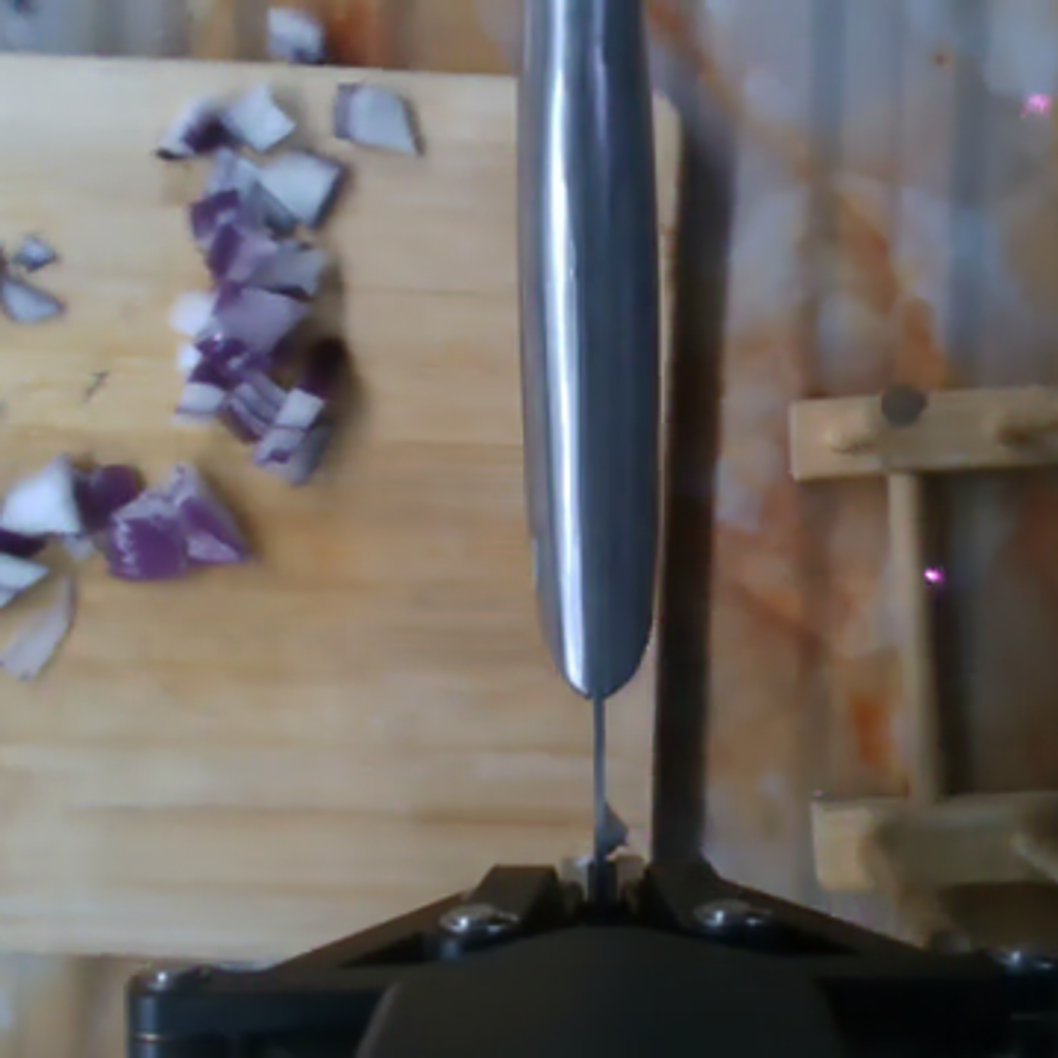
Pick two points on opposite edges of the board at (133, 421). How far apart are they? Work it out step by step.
Physical span ≈ 23.5 cm
Edge pixels: (133, 63), (133, 953)
Span in pixels = 953 − 63 = 890 px
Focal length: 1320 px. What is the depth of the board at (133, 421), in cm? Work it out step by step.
Depth = focal length × physical span / span in pixels = 1320 × 23.5 / 890 = 34.9 cm
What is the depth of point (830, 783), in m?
0.369
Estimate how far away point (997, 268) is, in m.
0.367
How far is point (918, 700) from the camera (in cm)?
36.0
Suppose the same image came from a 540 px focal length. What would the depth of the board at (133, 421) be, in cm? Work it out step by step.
Depth = focal length × physical span / span in pixels = 540 × 23.5 / 890 = 14.3 cm
